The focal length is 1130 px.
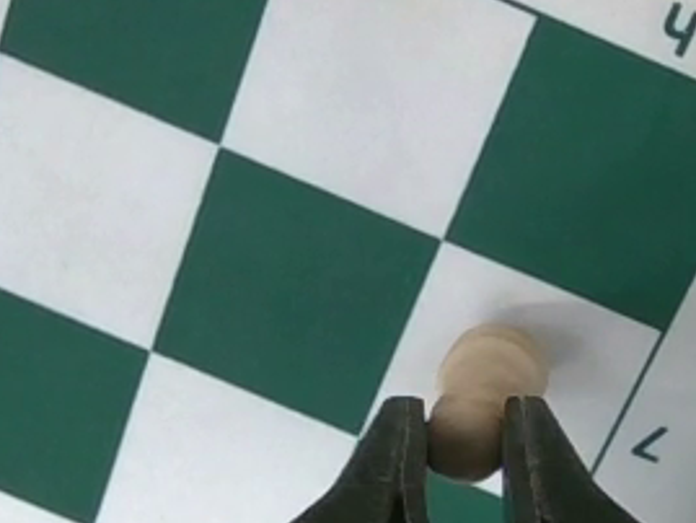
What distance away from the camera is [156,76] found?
0.175 meters

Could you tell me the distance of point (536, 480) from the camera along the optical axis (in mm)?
108

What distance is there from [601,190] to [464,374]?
0.112 feet

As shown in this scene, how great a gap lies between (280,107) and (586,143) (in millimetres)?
46

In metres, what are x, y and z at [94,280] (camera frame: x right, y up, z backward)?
(-0.040, -0.003, -0.187)

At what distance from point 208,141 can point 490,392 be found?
0.058m

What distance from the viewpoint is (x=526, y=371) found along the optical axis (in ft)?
0.535

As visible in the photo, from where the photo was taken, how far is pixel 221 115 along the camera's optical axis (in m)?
0.175

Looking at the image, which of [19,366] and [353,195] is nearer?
[353,195]

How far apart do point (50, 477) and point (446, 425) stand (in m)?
0.088

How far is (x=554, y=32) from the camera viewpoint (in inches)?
6.31

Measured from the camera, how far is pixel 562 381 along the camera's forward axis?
17.5 cm

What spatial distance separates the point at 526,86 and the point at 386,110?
0.021 meters

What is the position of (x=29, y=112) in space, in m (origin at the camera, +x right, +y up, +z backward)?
(-0.048, 0.023, -0.181)

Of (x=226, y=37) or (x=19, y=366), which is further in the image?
(x=19, y=366)

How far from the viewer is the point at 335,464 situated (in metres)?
0.188

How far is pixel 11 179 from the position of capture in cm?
18.5

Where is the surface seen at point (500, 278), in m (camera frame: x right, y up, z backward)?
(0.024, -0.003, -0.172)

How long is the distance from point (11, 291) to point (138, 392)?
26 mm

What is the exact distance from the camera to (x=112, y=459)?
0.643ft
